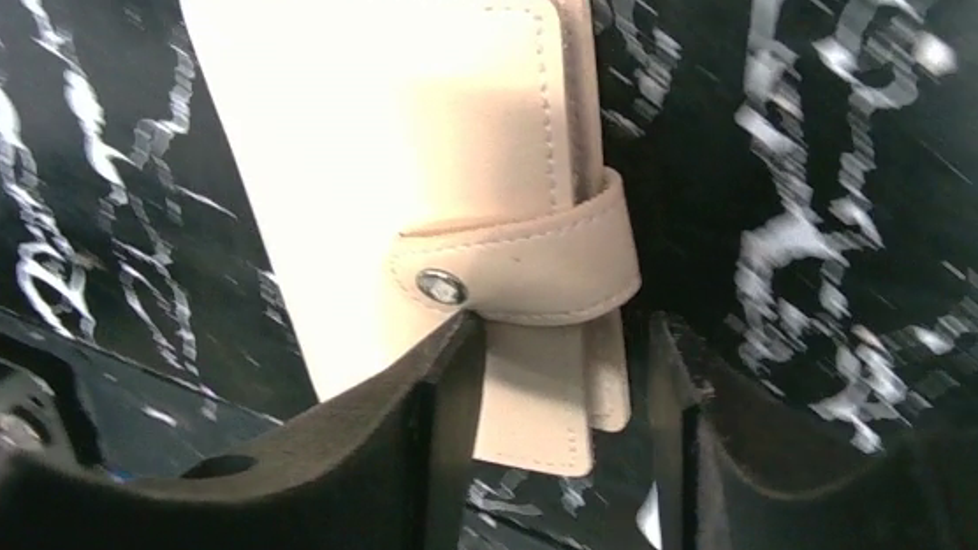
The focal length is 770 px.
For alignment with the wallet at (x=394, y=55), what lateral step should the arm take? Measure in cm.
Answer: Left 2.6 cm
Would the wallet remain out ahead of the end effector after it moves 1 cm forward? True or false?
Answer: True
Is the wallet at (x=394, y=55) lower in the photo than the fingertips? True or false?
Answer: False
